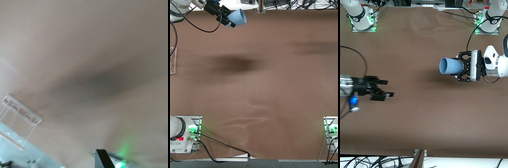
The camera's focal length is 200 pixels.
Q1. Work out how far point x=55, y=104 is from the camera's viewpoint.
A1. About 34.7 inches

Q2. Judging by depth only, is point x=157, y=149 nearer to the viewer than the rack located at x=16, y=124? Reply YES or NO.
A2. YES

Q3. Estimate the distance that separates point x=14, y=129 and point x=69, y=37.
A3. About 40.8 inches

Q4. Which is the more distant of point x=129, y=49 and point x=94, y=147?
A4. Point x=94, y=147

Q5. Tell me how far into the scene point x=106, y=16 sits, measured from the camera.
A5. About 18.5 inches

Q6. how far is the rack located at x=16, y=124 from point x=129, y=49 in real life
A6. About 39.6 inches

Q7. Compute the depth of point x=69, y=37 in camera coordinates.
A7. About 22.0 inches

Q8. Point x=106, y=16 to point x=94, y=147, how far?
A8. About 30.3 inches

